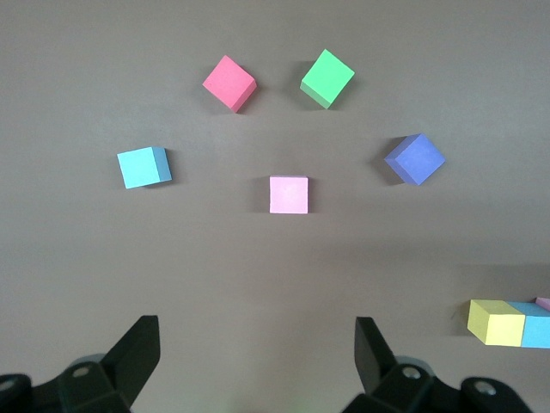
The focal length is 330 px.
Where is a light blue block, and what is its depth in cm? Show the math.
Pixel: (143, 167)
Edge pixels: (122, 171), (167, 161)
Size in the image = sqrt((167 - 122)^2 + (171 - 161)^2) = 46 px
Actual size: about 7.4 cm
Distance = focal length * actual size / size in the image = 330 * 7.4 / 46 = 53.1 cm
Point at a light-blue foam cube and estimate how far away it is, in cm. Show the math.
Pixel: (537, 317)
Edge pixels: (528, 303), (528, 347)
Size in the image = 347 - 303 = 44 px
Actual size: about 7.8 cm
Distance = focal length * actual size / size in the image = 330 * 7.8 / 44 = 58.5 cm
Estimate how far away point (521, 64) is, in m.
0.571
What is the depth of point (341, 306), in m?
0.643
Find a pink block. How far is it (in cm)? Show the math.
Pixel: (229, 83)
Edge pixels: (218, 98), (242, 69)
Size in the image = sqrt((242 - 218)^2 + (98 - 69)^2) = 38 px
Actual size: about 5.9 cm
Distance = focal length * actual size / size in the image = 330 * 5.9 / 38 = 51.2 cm
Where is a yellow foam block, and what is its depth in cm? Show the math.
Pixel: (495, 322)
Edge pixels: (494, 344), (497, 300)
Size in the image = sqrt((497 - 494)^2 + (344 - 300)^2) = 44 px
Actual size: about 8.1 cm
Distance = focal length * actual size / size in the image = 330 * 8.1 / 44 = 60.8 cm
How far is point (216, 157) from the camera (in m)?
0.602
